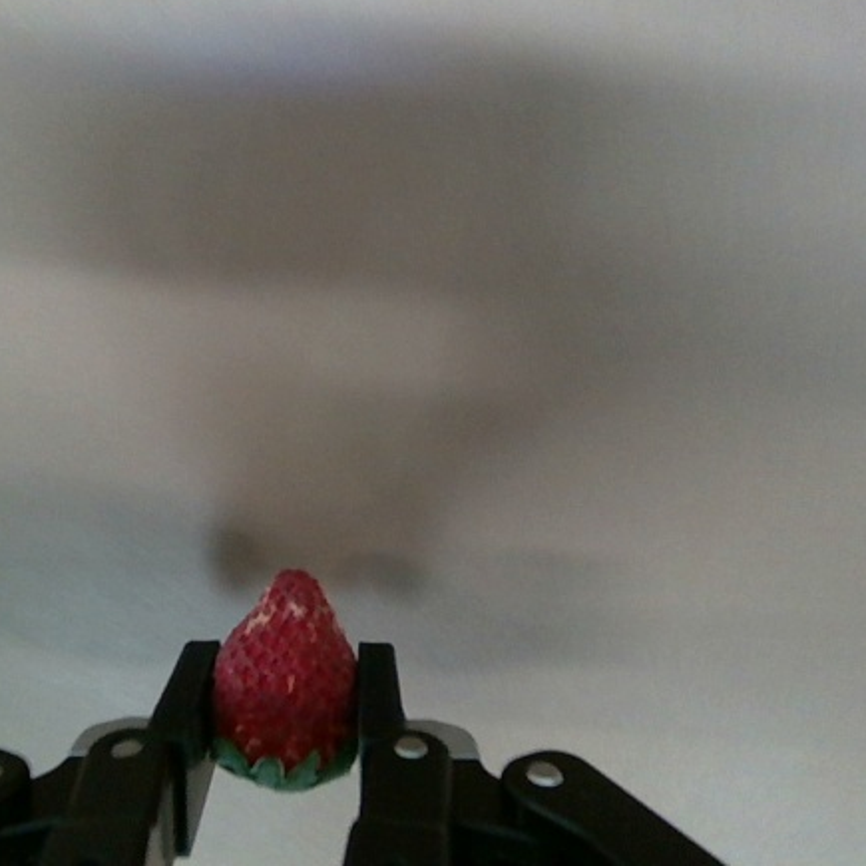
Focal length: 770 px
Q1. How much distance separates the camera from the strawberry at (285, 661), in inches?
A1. 5.2 in

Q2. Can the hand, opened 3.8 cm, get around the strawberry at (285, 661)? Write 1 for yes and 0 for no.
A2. 1

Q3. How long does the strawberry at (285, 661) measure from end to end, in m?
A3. 0.037 m

